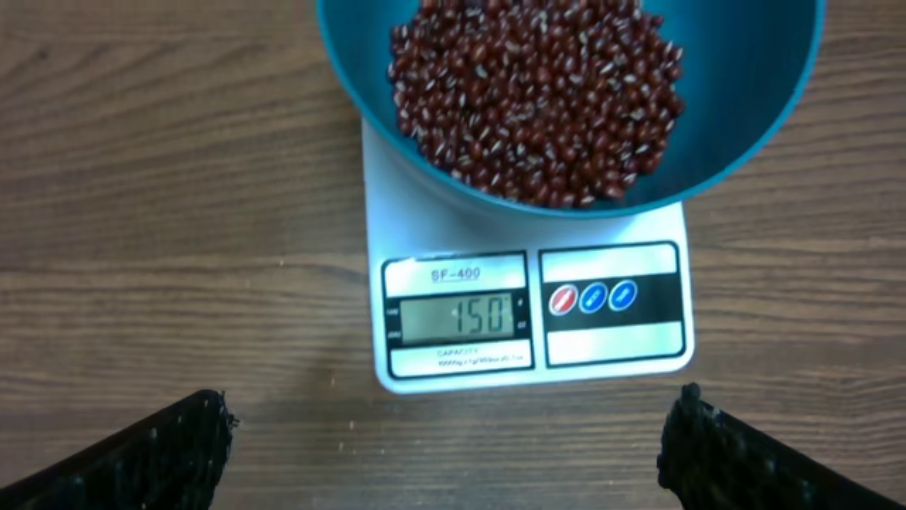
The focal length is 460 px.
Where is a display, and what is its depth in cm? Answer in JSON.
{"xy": [460, 318], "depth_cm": 21.4}
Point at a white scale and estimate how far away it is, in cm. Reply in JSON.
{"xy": [520, 299], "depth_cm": 21.5}
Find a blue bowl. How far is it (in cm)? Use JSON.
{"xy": [750, 40], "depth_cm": 17.3}
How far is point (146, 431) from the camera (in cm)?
7.3
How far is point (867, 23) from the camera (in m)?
0.267
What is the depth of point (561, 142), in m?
0.186
